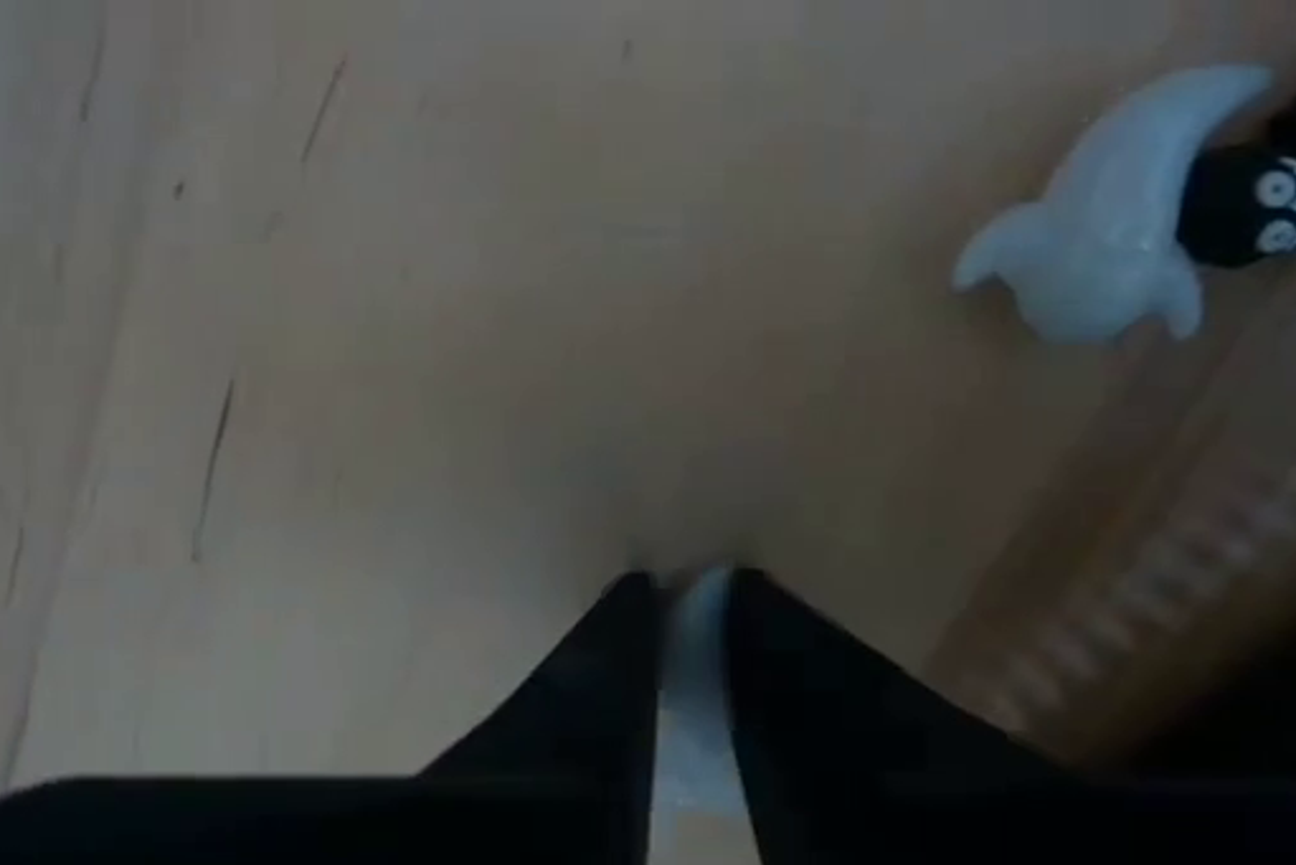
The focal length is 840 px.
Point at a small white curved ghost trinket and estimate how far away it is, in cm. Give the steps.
Position in the image: (1094, 265)
Opposite edges: (1064, 340), (1136, 92)
Apparent size = √((1136 − 1064)² + (340 − 92)²) = 258 px
True size ≈ 2.4 cm
Depth = focal length × true size / apparent size = 840 × 2.4 / 258 = 7.8 cm
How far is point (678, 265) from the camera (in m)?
0.087
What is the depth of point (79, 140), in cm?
8.1
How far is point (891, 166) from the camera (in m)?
0.085
